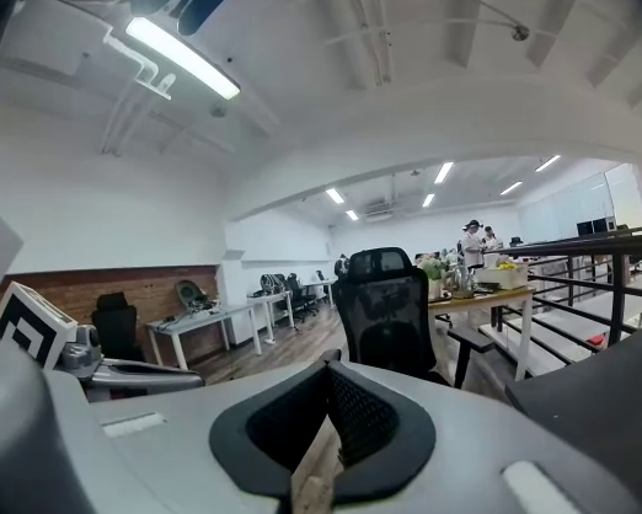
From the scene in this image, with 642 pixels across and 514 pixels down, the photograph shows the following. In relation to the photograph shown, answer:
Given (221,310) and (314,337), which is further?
(314,337)

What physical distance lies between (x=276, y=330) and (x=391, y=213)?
490.3 cm

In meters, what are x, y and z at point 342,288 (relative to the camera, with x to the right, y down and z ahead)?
(0.117, 0.171, 0.999)

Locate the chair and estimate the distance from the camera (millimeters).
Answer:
(384,306), 936 millimeters

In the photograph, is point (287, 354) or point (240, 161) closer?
point (287, 354)

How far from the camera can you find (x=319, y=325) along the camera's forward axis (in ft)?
11.866

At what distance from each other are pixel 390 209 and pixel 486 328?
4827 millimetres

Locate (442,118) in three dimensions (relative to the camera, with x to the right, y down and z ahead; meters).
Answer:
(1.474, -1.758, 1.782)

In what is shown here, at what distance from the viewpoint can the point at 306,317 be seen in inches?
169.73

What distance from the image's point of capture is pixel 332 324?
11.621 ft

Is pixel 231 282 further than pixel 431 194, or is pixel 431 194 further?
pixel 431 194

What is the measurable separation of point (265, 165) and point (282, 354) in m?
2.797

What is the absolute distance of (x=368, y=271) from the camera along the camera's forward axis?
980 mm

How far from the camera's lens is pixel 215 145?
2.575 m

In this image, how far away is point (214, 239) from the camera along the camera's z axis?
2812 mm

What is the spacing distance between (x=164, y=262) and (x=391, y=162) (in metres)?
3.095

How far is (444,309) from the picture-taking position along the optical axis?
99.9 cm

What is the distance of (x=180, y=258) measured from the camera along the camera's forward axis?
2258 mm
